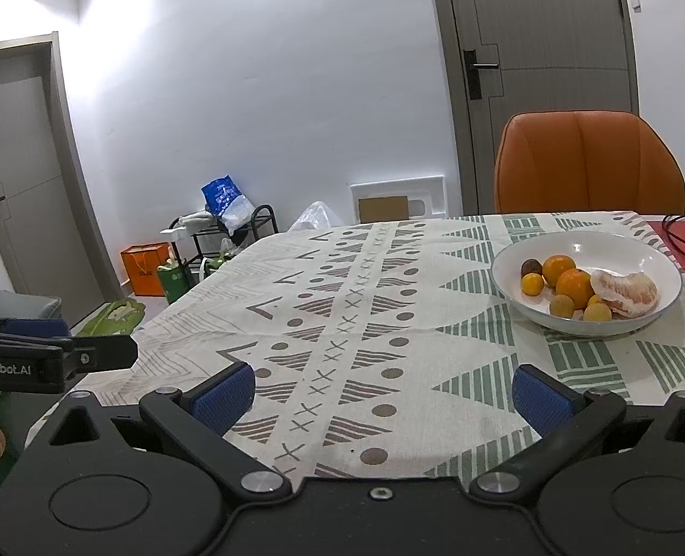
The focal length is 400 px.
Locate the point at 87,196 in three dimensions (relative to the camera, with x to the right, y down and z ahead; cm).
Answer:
(-181.3, -55.4, 239.1)

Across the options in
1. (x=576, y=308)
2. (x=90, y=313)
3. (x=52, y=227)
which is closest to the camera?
(x=576, y=308)

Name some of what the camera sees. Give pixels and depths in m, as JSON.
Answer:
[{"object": "white bowl", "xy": [656, 259], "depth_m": 0.338}, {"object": "dark plum", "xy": [530, 267], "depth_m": 0.404}]

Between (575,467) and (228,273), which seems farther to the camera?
(228,273)

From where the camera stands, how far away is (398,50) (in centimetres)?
160.4

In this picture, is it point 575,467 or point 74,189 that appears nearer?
point 575,467

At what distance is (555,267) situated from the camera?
0.381 m

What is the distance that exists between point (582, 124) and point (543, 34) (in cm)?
95.2

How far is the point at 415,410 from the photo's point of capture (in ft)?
0.962

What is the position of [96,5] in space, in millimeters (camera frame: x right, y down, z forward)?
(-1768, -1843, 1905)

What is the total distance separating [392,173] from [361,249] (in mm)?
1360

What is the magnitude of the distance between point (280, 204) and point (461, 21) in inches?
51.41

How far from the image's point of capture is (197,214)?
2.149 metres

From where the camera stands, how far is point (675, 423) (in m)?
0.059

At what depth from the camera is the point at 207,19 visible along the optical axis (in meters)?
1.778

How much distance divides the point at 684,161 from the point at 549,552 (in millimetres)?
1604

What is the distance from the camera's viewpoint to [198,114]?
2047mm

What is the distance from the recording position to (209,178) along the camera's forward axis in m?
2.209
